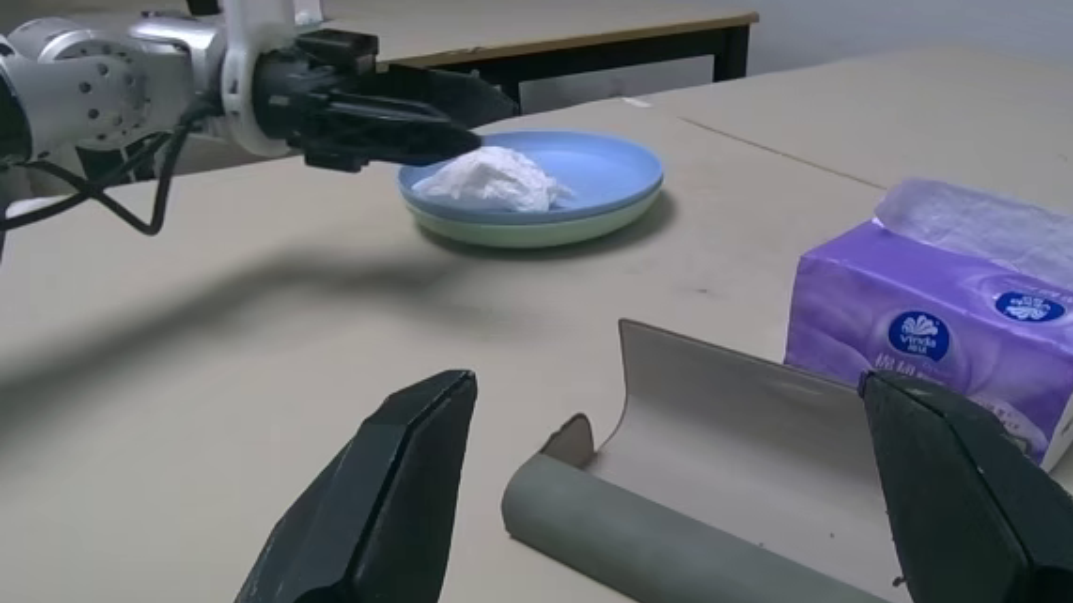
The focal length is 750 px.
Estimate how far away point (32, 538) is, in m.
0.27
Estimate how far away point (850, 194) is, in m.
0.58
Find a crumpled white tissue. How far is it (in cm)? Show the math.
Location: (493, 173)
Endpoints: (431, 175), (557, 182)
Apparent size = sqrt((557 - 431)^2 + (182 - 175)^2) = 126 px
Actual size ≈ 8.7 cm
Distance from the camera = focal length * actual size / apparent size = 750 * 8.7 / 126 = 51.8 cm
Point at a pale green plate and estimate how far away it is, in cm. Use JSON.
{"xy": [566, 226], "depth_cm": 47.0}
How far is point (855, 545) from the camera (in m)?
0.27
